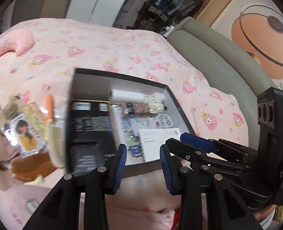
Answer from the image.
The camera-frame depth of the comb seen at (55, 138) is 20.1 cm.
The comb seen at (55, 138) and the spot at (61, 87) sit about 16.3 cm from each other.
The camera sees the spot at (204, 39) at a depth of 84.7 cm.
